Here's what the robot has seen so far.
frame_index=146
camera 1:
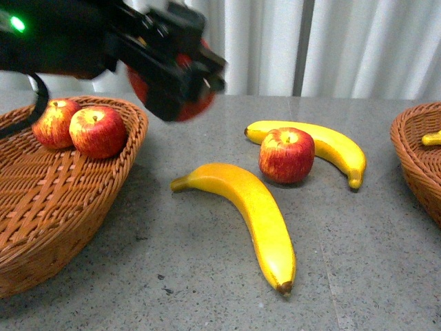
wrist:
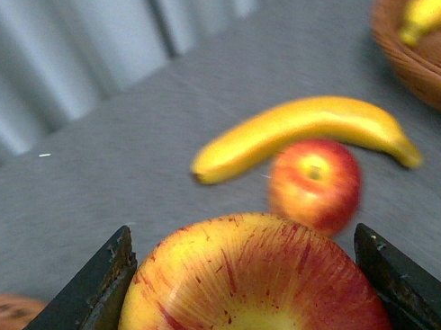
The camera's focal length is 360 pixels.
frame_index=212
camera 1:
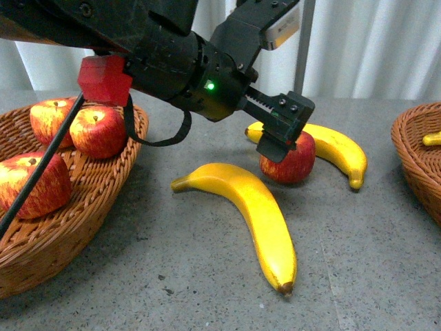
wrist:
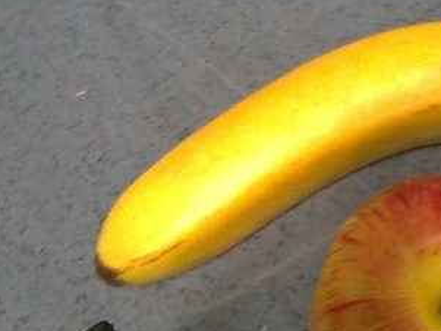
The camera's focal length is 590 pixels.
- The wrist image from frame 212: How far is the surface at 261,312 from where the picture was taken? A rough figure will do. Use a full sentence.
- The camera sees the surface at 261,312 at a depth of 197 mm.
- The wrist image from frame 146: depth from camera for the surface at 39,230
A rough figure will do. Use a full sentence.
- The distance from the camera to the surface at 39,230 is 355 mm.
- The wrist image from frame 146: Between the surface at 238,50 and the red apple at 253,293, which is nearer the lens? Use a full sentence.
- The nearer to the camera, of the red apple at 253,293 and the surface at 238,50, is the red apple at 253,293.
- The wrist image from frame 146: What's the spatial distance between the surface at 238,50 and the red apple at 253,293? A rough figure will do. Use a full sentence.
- The Euclidean distance from the surface at 238,50 to the red apple at 253,293 measures 459 mm.
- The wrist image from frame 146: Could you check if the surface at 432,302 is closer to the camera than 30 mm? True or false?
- False.
